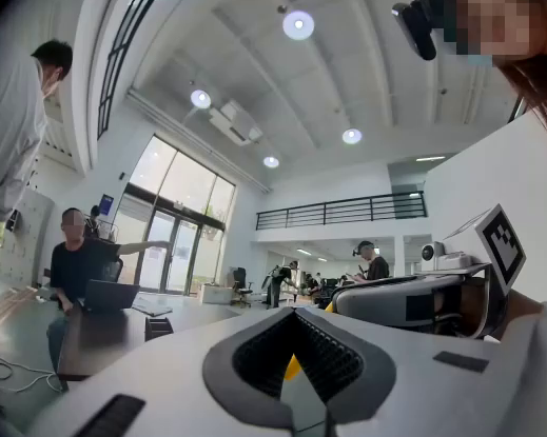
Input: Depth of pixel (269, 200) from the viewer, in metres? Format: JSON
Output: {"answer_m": 6.66}
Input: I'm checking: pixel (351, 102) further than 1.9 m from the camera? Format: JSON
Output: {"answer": true}
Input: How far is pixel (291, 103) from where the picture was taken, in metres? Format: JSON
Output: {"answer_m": 4.28}
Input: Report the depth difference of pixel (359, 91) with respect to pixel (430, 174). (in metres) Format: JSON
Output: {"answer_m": 0.79}
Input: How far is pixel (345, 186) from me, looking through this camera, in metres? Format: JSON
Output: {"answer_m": 4.79}
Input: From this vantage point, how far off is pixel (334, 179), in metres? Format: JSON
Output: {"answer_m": 5.14}
